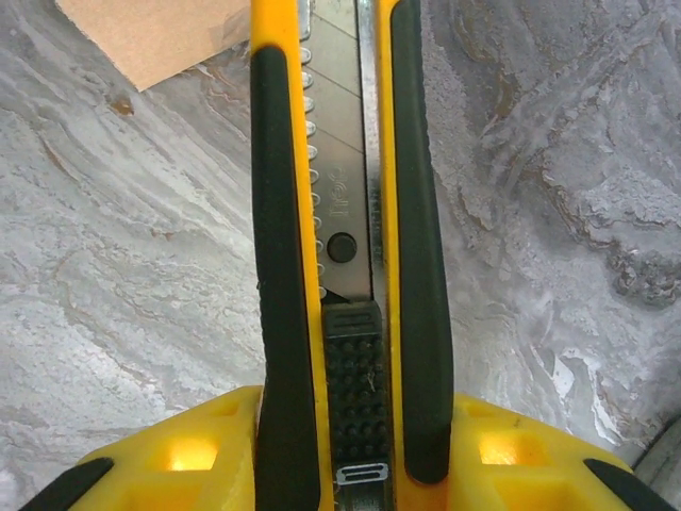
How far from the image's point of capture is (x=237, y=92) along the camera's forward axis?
22.8 centimetres

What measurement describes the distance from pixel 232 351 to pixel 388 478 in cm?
18.1

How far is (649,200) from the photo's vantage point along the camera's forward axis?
0.339 m

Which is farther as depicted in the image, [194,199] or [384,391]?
[194,199]

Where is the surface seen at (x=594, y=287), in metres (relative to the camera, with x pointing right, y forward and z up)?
(0.203, 0.332, -0.026)

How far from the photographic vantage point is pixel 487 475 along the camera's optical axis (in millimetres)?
61

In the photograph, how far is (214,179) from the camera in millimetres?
230

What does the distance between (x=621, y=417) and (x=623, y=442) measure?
0.024 metres

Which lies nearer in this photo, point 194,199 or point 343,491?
point 343,491

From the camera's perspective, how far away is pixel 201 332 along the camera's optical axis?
238 millimetres

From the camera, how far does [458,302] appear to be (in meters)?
0.292

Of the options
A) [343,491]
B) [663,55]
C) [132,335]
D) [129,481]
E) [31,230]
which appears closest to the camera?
[129,481]

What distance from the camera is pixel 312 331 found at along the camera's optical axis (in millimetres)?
75

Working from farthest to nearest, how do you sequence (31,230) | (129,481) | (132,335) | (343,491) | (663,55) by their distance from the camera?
(663,55)
(132,335)
(31,230)
(343,491)
(129,481)

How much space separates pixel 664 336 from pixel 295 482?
41.6cm

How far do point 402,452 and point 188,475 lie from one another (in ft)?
0.120

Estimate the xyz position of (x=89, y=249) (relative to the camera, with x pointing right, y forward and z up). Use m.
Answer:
(-0.131, 0.215, 0.003)

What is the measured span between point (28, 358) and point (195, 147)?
13.9 cm

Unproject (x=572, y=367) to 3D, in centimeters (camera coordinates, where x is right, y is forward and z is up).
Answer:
(18.8, 33.5, -9.1)

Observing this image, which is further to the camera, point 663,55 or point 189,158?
point 663,55

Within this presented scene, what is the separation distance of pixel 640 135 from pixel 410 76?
34.6 cm

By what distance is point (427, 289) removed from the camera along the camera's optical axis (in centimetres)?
7.4

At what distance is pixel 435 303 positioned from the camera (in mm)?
74
